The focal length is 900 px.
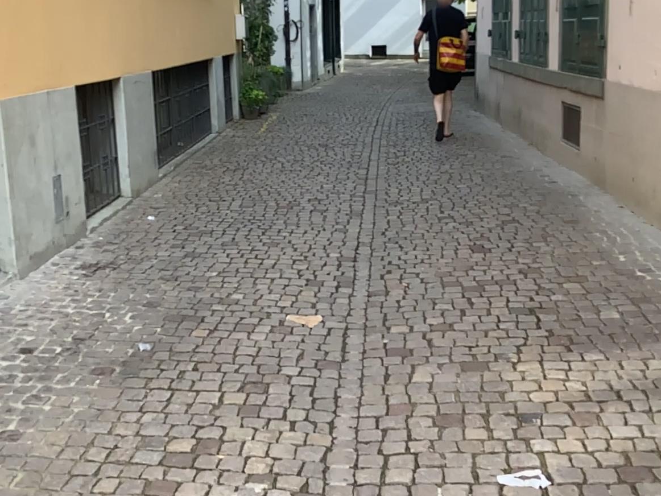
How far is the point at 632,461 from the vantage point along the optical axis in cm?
302

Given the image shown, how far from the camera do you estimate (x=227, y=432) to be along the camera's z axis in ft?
10.9

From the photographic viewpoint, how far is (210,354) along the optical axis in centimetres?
406

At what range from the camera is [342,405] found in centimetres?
354

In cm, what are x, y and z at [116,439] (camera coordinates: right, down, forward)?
(-77, 69, 325)

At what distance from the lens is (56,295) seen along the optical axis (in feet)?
15.9

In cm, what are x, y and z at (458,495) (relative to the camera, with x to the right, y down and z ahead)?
(39, 77, 288)

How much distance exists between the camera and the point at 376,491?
292 centimetres

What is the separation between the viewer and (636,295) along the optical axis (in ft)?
15.3

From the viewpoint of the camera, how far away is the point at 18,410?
347cm

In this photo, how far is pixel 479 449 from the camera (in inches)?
125

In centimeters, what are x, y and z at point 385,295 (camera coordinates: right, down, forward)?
(29, 25, 488)
